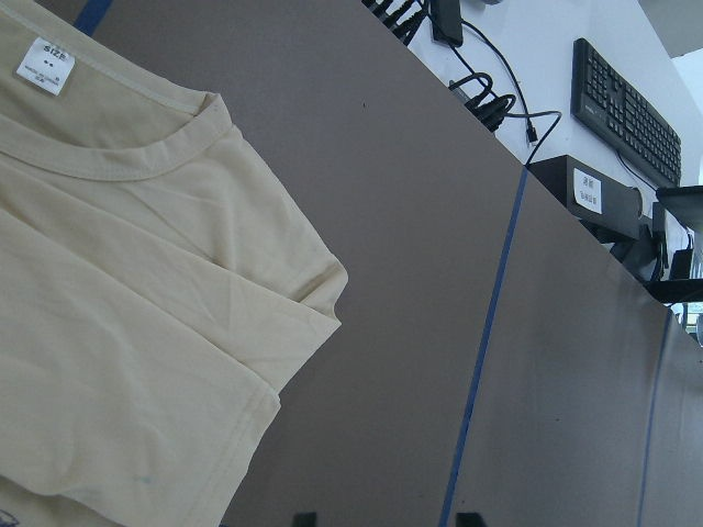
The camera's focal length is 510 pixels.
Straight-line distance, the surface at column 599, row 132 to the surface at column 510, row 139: 28.0 cm.
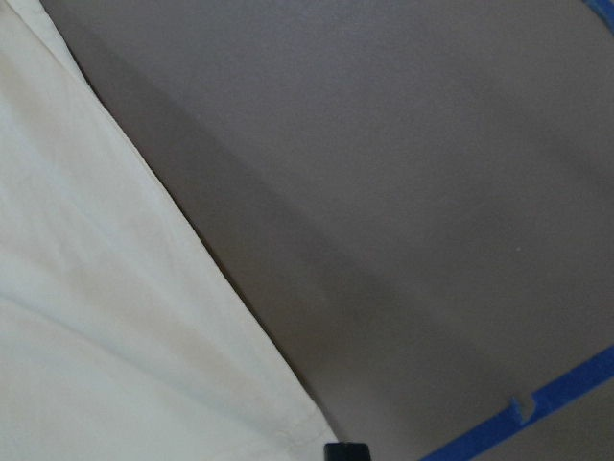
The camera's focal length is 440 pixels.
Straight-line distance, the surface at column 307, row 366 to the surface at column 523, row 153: 13.7 cm.
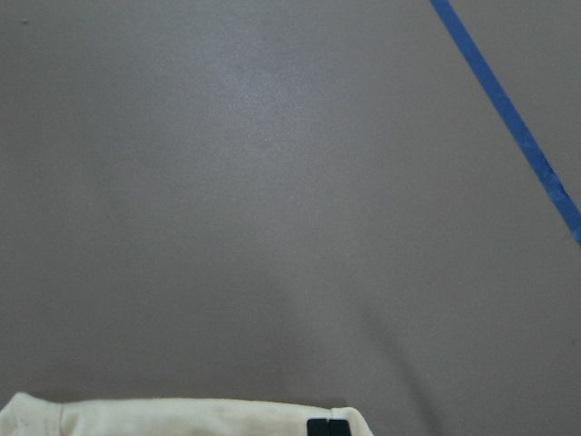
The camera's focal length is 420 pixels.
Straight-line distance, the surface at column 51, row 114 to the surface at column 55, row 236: 6.5 cm.
